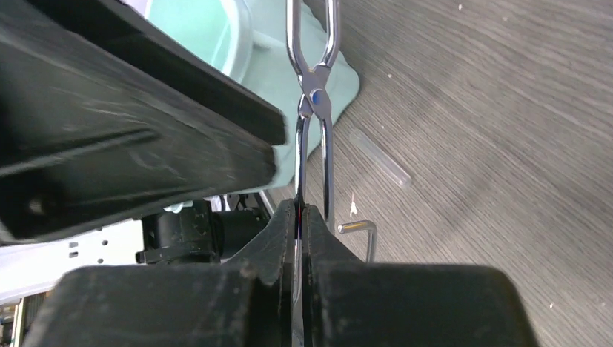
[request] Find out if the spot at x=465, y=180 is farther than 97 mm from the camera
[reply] Yes.
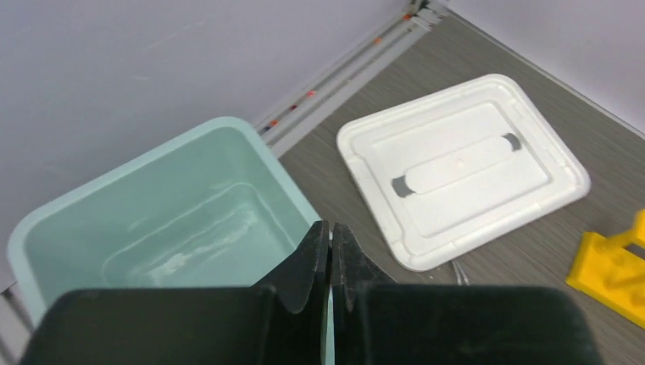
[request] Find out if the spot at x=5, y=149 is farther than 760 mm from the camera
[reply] No.
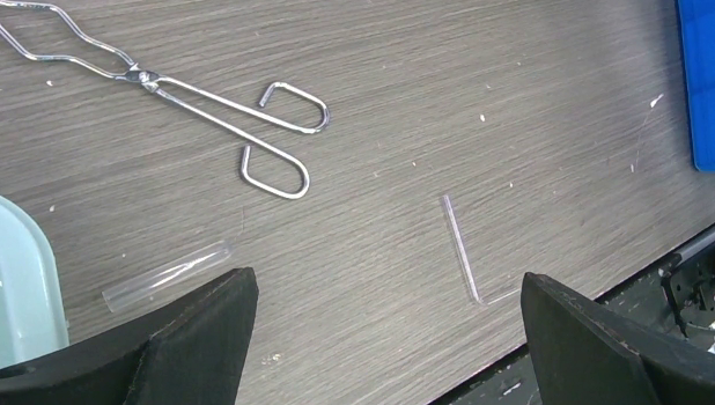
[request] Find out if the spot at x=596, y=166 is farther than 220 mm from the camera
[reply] Yes.
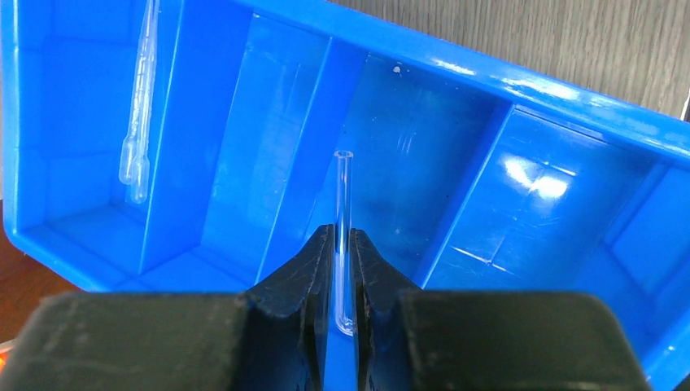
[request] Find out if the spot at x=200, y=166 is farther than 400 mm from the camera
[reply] No.
